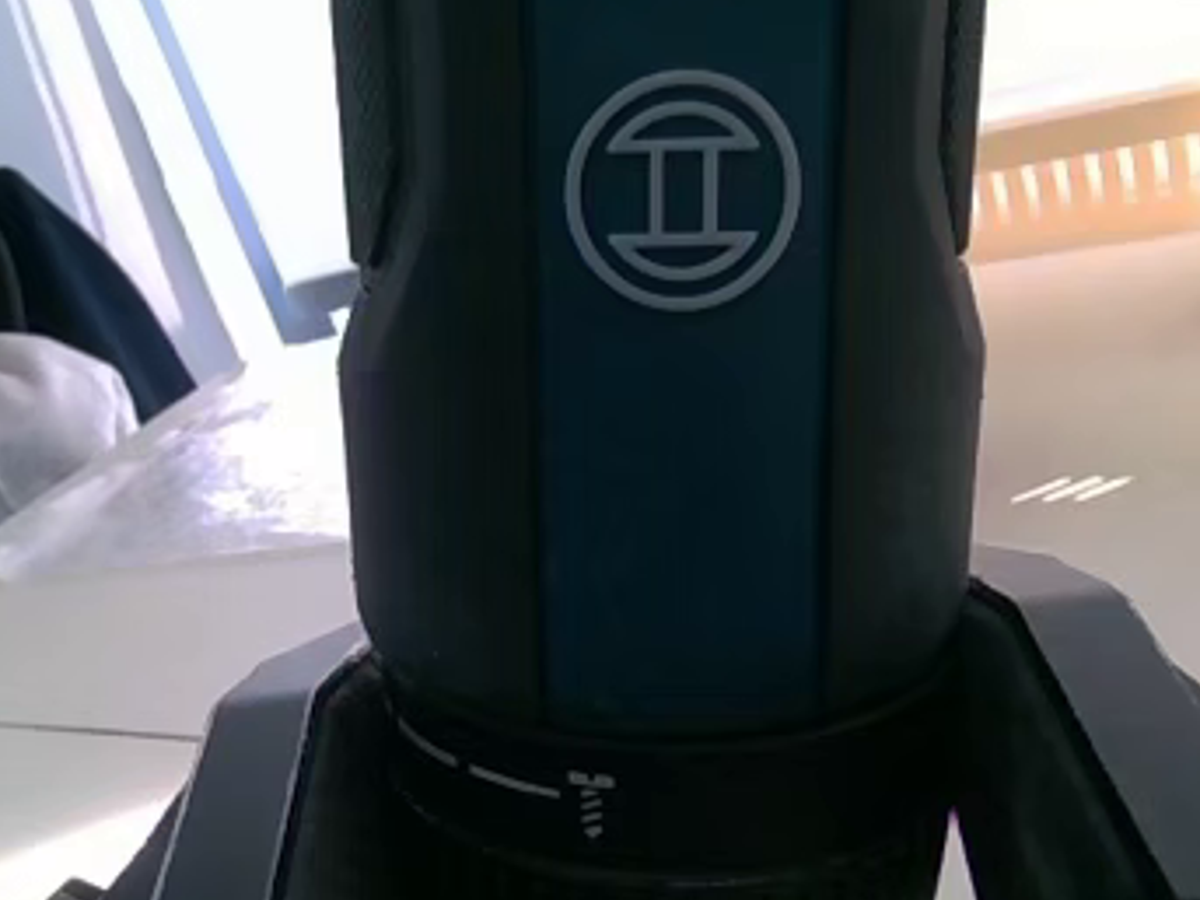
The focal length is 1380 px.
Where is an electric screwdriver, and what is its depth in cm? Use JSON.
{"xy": [652, 253], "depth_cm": 6.5}
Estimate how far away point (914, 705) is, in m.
0.077
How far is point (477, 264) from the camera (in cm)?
6.7
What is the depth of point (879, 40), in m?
0.063
